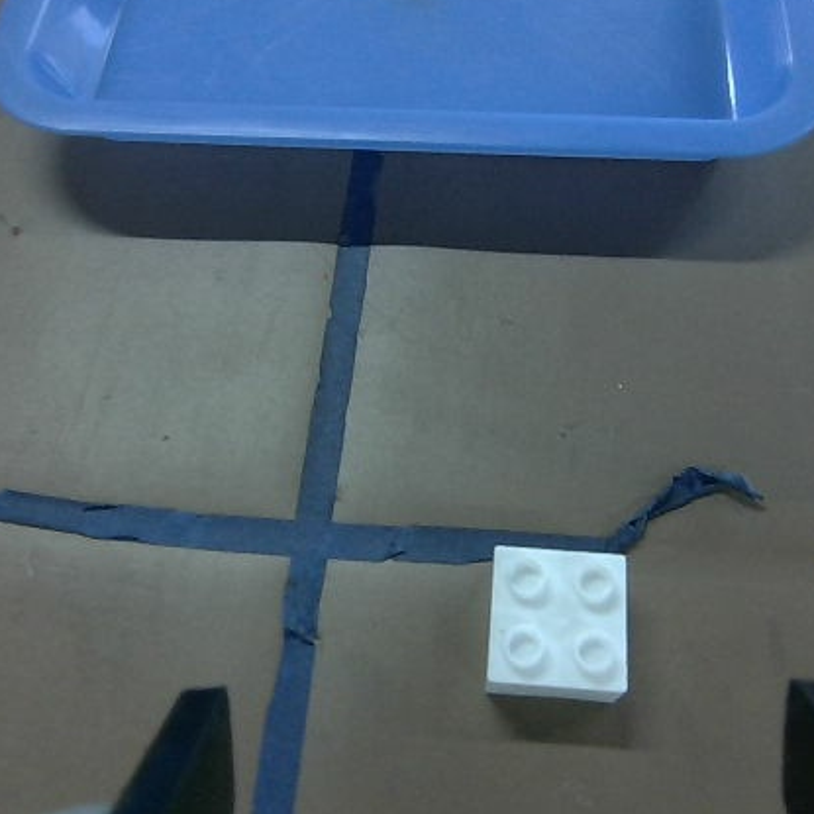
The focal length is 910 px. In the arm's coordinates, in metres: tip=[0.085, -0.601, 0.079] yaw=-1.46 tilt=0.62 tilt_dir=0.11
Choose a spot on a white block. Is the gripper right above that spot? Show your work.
White block: at (559, 603)
Where the gripper would land: (490, 756)
Offset right in the picture: about 0.017 m
Offset up in the picture: about 0.030 m
Picture right, in the arm's axes = (cos(yaw), sin(yaw)) = (cos(-1.46), sin(-1.46)) = (0.111, -0.994)
Picture up, in the arm's axes = (-sin(yaw), cos(yaw)) = (0.994, 0.111)
Move = offset right * picture right + offset up * picture up = 0.017 * (0.111, -0.994) + 0.030 * (0.994, 0.111) = (0.032, -0.014) m
New position = tip + move = (0.085, -0.601) + (0.032, -0.014) = (0.117, -0.615) m
Length of the move = sqrt(0.032^2 + (-0.014)^2) = 0.035 m
Lined up (within 0.02 m)? 0.035 >= 0.02, so no
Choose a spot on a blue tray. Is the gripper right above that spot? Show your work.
Blue tray: at (656, 34)
Where the gripper would land: (490, 756)
Offset right in the picture: about 0.070 m
Offset up in the picture: about 0.235 m
Picture right, in the arm's axes = (cos(yaw), sin(yaw)) = (cos(-1.46), sin(-1.46)) = (0.111, -0.994)
Picture up, in the arm's axes = (-sin(yaw), cos(yaw)) = (0.994, 0.111)
Move = offset right * picture right + offset up * picture up = 0.070 * (0.111, -0.994) + 0.235 * (0.994, 0.111) = (0.241, -0.043) m
New position = tip + move = (0.085, -0.601) + (0.241, -0.043) = (0.326, -0.644) m
Length of the move = sqrt(0.241^2 + (-0.043)^2) = 0.245 m
Lined up (within 0.02 m)? 0.245 >= 0.02, so no
